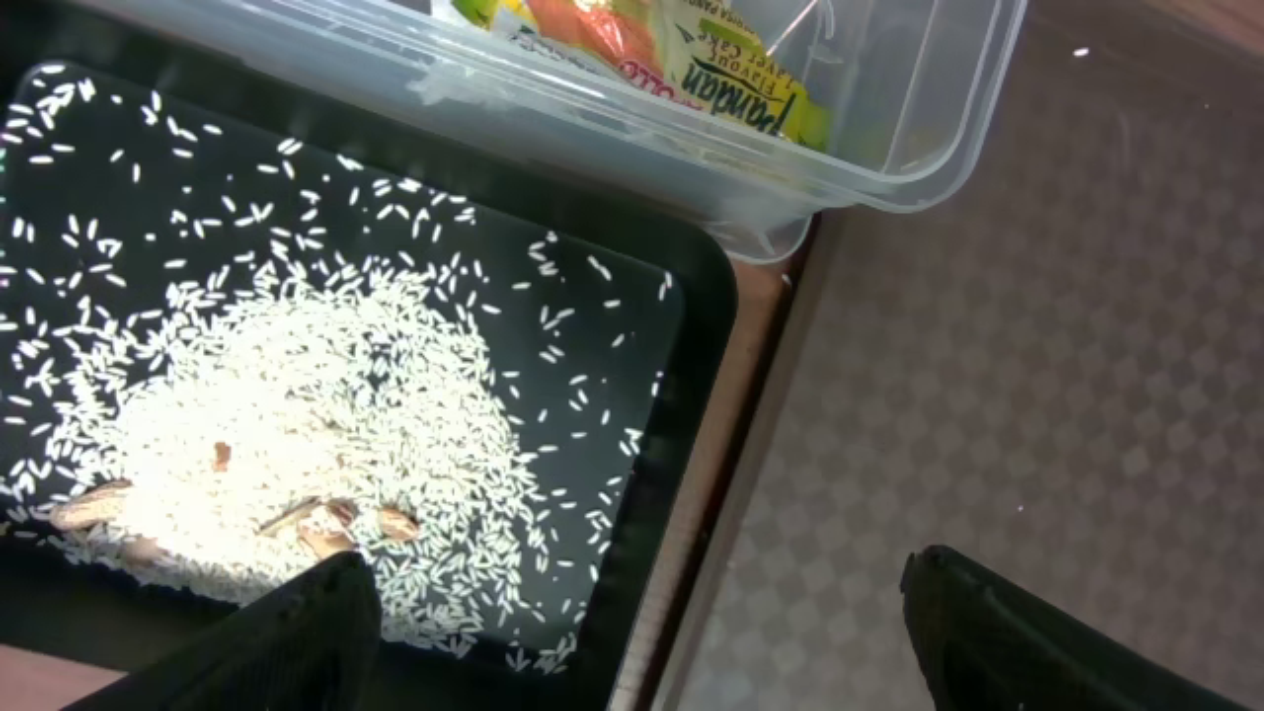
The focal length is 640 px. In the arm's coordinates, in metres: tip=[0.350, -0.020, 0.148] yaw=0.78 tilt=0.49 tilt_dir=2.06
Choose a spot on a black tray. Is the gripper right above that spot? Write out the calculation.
Black tray: pixel (81, 615)
Where the gripper would land: (574, 449)
Gap right in the picture ≈ -0.167 m
Gap up in the picture ≈ -0.054 m
Picture right, in the arm's axes = (cos(yaw), sin(yaw)) = (cos(0.78), sin(0.78)) = (0.711, 0.703)
Picture up, in the arm's axes = (-sin(yaw), cos(yaw)) = (-0.703, 0.711)
Move = gap right × picture right + gap up × picture up = -0.167 × (0.711, 0.703) + (-0.054) × (-0.703, 0.711) = (-0.081, -0.156) m
New position = tip + move = (0.350, -0.020) + (-0.081, -0.156) = (0.269, -0.176) m
Distance to move = √((-0.081)² + (-0.156)²) = 0.176 m
Lined up (within 0.02 m)? 0.176 ≥ 0.02, so no
